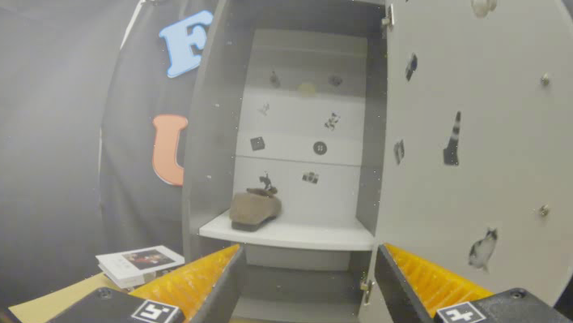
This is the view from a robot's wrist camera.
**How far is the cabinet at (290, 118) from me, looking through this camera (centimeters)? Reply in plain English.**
That's 72.2 cm.

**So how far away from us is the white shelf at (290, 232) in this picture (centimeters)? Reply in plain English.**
52.9 cm or so.

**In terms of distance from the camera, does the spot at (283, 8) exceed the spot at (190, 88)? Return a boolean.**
false

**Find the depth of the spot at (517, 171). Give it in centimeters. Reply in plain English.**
That's 13.4 cm.

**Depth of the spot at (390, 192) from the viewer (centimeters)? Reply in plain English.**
39.0 cm from the camera.

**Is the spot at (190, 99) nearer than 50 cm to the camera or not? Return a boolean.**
false

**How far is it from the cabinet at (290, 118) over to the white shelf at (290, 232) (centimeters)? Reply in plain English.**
Looks like 36.0 cm.

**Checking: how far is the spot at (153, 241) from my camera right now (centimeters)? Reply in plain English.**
Roughly 95.1 cm from the viewpoint.

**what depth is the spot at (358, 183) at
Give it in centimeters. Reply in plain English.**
The spot at (358, 183) sits about 69.1 cm away.

